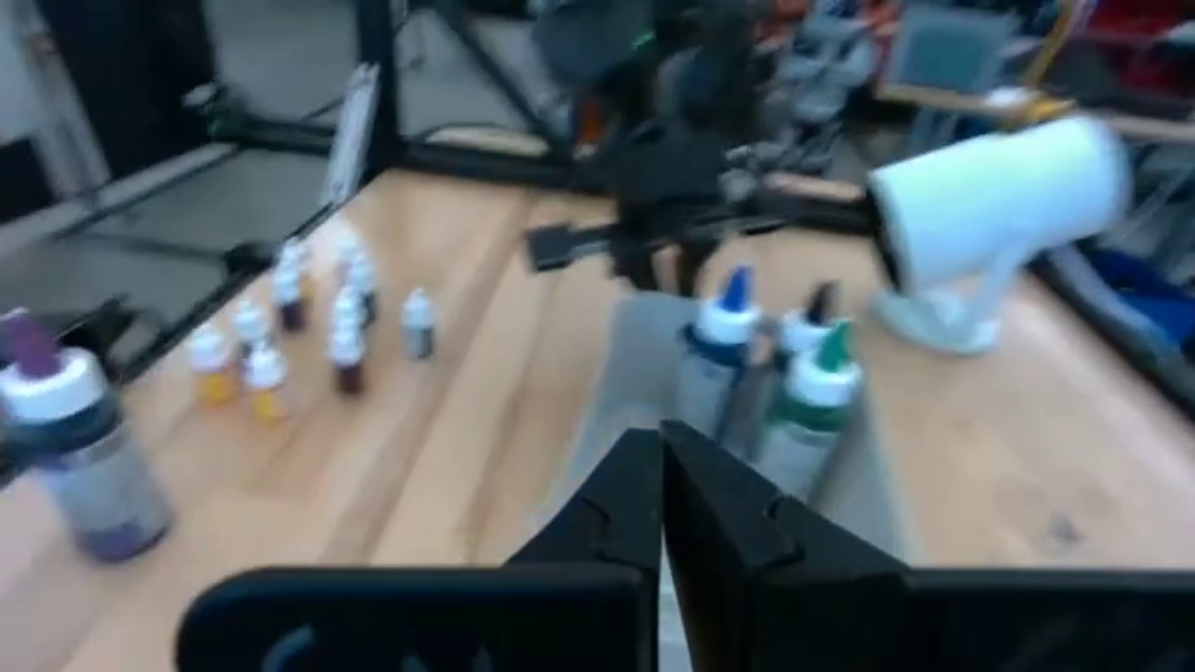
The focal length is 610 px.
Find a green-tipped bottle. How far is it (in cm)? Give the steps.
Location: (807, 417)
Opposite edges: (777, 389), (847, 420)
Size in pixels = √((847 - 777)² + (420 - 389)²) = 77 px
True size ≈ 3.5 cm
Depth = focal length × true size / size in pixels = 610 × 3.5 / 77 = 27.7 cm
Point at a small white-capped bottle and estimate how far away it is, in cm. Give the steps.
Location: (213, 363)
Opposite edges: (203, 324), (223, 401)
Size in pixels = √((223 - 203)² + (401 - 324)²) = 80 px
True size ≈ 4.6 cm
Depth = focal length × true size / size in pixels = 610 × 4.6 / 80 = 35.1 cm
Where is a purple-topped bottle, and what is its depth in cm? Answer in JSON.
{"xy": [71, 439], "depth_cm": 23.0}
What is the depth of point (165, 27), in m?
0.623
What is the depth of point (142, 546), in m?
0.270
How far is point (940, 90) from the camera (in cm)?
196.8
